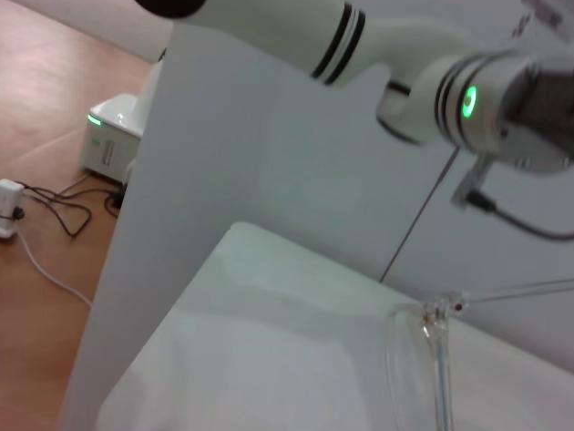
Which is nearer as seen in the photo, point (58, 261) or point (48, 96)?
point (58, 261)

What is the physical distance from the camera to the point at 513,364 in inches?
28.50

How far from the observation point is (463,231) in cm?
72.9

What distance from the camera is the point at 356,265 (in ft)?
2.523

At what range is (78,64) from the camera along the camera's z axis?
9.213 feet

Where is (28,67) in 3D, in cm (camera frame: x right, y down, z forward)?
(-116.4, -66.6, 253.1)

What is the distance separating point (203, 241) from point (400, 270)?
0.280 meters

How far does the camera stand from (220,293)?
1.945 feet

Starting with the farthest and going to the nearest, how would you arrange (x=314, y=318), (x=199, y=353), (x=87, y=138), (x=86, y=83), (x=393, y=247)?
(x=86, y=83) > (x=87, y=138) > (x=393, y=247) > (x=314, y=318) > (x=199, y=353)

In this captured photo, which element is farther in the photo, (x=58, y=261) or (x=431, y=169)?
(x=58, y=261)

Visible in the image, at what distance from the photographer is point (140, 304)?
84.8 cm

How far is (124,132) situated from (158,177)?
4.426 ft

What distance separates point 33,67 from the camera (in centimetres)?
255.0

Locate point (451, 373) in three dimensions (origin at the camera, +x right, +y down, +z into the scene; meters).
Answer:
(0.192, 0.184, 0.645)

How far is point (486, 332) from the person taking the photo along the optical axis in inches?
30.70

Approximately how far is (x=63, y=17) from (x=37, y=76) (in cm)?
86.6

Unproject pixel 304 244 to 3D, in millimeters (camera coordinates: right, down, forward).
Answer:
(25, 41, 767)

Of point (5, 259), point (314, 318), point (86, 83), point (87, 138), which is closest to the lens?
point (314, 318)

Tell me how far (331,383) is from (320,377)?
0.040 ft

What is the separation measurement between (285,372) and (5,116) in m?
1.972

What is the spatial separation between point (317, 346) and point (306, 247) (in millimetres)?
205

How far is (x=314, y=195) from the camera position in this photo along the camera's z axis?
0.737 meters

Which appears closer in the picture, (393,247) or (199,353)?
(199,353)
